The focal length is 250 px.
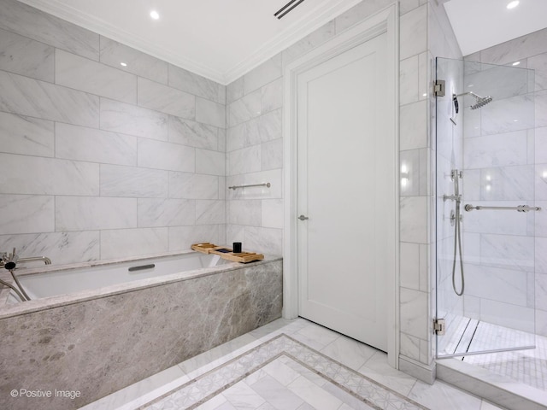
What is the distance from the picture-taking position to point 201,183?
276 centimetres

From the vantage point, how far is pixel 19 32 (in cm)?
179

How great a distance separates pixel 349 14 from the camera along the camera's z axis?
1.82m

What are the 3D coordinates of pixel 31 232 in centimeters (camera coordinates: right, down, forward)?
(-175, 20, 183)

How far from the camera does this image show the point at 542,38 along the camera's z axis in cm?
197

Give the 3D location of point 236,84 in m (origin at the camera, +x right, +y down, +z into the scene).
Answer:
(-0.42, -1.34, 2.83)

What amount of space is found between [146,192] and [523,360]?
3.05m

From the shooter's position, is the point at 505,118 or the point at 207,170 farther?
the point at 207,170

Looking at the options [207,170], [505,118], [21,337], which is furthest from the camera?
[207,170]

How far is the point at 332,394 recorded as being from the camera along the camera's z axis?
1373 millimetres

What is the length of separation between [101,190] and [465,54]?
3422mm

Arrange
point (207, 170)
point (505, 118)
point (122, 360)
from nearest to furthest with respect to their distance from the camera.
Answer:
point (122, 360)
point (505, 118)
point (207, 170)

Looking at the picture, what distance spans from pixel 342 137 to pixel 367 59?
0.56 meters

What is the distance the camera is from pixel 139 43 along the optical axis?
228 cm

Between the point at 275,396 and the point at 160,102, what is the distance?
8.36 ft

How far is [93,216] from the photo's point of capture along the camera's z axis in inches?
82.2

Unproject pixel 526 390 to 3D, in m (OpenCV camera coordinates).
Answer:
(1.25, 0.92, 1.25)

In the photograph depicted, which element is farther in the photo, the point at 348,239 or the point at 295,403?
the point at 348,239

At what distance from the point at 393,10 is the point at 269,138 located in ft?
4.27

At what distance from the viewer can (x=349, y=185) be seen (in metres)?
1.94

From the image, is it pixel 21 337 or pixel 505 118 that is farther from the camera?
pixel 505 118

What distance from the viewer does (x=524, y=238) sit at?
1.75 meters

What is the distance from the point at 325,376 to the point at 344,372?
0.12 metres
